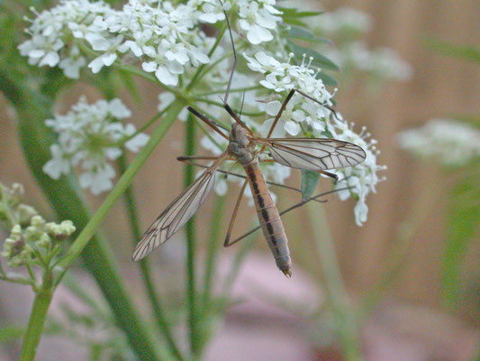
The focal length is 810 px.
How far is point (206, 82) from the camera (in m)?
0.119
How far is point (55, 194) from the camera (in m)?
0.115
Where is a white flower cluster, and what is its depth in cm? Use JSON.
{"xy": [317, 123], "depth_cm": 10.5}
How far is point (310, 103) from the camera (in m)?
0.106
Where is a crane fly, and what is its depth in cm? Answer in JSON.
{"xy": [255, 178], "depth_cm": 11.6}
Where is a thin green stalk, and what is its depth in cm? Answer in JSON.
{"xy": [191, 241], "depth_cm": 12.8}
